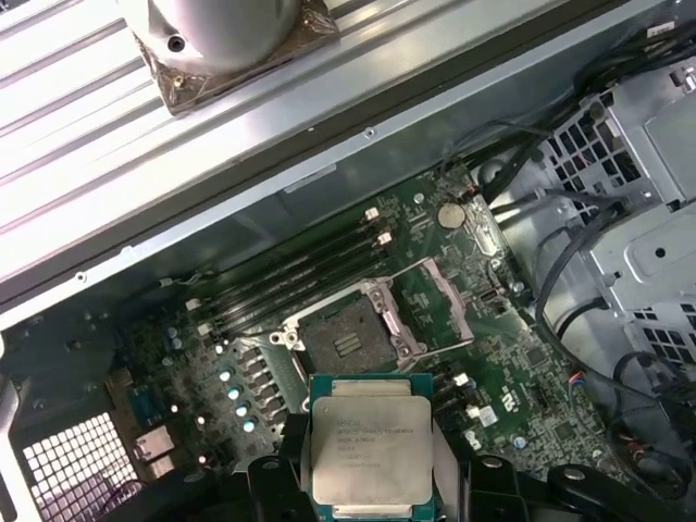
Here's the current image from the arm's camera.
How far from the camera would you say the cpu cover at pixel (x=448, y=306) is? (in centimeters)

The cpu cover at pixel (x=448, y=306) appears at a camera distance of 32.5 centimeters.

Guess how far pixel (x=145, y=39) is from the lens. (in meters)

The camera is separated from pixel (x=145, y=39) by 0.337 meters.

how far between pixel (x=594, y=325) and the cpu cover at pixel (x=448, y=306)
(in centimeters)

As the crow flies, pixel (x=594, y=325) to the cpu cover at pixel (x=448, y=306) is 11.9 centimeters.

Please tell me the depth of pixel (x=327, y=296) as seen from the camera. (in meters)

The range from the camera to pixel (x=327, y=296) is 0.327 meters.

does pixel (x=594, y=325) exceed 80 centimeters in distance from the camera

Nope

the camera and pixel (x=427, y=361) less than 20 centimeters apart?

Nope

